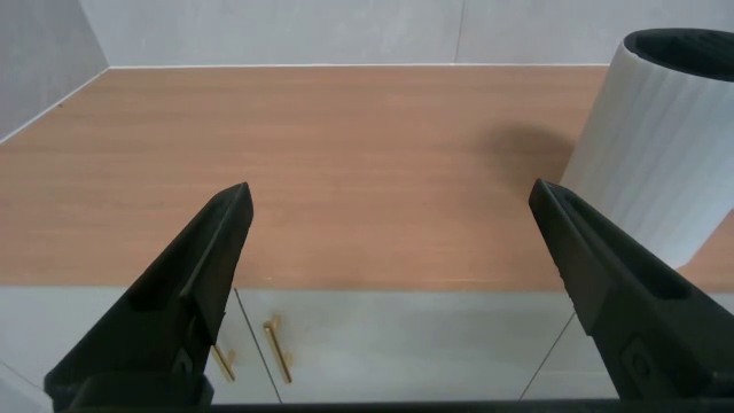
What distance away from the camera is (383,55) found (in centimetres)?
77.0

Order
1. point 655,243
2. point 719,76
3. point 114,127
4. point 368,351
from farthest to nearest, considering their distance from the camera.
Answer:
point 114,127
point 368,351
point 655,243
point 719,76

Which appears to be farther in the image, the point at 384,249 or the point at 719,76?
the point at 384,249

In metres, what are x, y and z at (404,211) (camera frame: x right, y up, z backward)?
(0.043, -0.003, -0.424)

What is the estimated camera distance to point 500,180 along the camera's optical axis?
0.467 metres

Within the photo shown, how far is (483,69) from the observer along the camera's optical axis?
0.764m

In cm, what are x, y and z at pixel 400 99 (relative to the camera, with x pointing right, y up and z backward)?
(6.1, 19.2, -65.2)

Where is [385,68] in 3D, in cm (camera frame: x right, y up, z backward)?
(4.0, 28.8, -76.3)

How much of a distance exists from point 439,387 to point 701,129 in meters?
0.470

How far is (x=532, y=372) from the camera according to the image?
530mm

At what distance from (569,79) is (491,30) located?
18.1 centimetres

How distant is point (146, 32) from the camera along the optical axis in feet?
2.406

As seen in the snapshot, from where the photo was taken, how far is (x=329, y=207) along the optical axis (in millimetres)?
432

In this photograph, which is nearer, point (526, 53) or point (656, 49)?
point (656, 49)

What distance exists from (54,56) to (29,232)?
0.425 meters

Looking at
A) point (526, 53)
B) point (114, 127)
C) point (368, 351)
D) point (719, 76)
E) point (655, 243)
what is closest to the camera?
point (719, 76)

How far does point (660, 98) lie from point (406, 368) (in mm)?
417

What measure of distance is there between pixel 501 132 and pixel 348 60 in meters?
0.377

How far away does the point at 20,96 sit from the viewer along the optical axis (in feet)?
1.943

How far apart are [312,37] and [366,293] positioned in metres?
0.583

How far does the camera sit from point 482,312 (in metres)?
0.403

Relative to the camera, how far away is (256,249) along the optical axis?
381 mm

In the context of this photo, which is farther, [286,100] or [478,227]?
[286,100]
